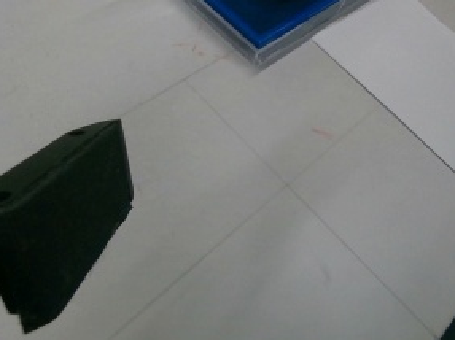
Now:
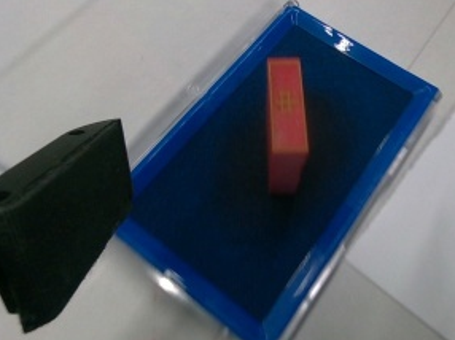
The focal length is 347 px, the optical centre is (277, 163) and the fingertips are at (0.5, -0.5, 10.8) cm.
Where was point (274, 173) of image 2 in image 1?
out of view
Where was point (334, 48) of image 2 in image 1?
out of view
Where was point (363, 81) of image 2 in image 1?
out of view
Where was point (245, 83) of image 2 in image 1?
out of view
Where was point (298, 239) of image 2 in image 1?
[288, 9]
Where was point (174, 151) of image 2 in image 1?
out of view
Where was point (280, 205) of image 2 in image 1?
out of view
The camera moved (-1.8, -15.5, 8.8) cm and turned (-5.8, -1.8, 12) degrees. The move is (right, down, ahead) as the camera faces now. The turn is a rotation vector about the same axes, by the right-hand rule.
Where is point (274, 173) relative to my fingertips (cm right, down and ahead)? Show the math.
Same point in image 1: out of view, so can't triangulate
Estimated depth ~ 12.3 cm
Right of the camera = (x - centre x) * depth / focal length = (274 - 277) * 12.3 / 347 = -0.1 cm
Down from the camera = (y - centre y) * depth / focal length = (173 - 163) * 12.3 / 347 = 0.4 cm
From the fingertips = (right, down, depth) - fingertips = (-0.1, 0.4, 12.3) - (0.5, -0.5, 10.8) = (-0.6, 0.9, 1.5) cm
If I closed now, would that point be between the fingertips? maybe
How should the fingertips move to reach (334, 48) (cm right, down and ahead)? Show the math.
Same point in image 1: out of view, so can't triangulate
Estimated depth ~ 16.4 cm
Right of the camera = (x - centre x) * depth / focal length = (334 - 277) * 16.4 / 347 = 2.7 cm
Down from the camera = (y - centre y) * depth / focal length = (48 - 163) * 16.4 / 347 = -5.4 cm
From the fingertips = (right, down, depth) - fingertips = (2.7, -5.4, 16.4) - (0.5, -0.5, 10.8) = (2.2, -4.9, 5.6) cm
If I closed now, would that point be between the fingertips? no
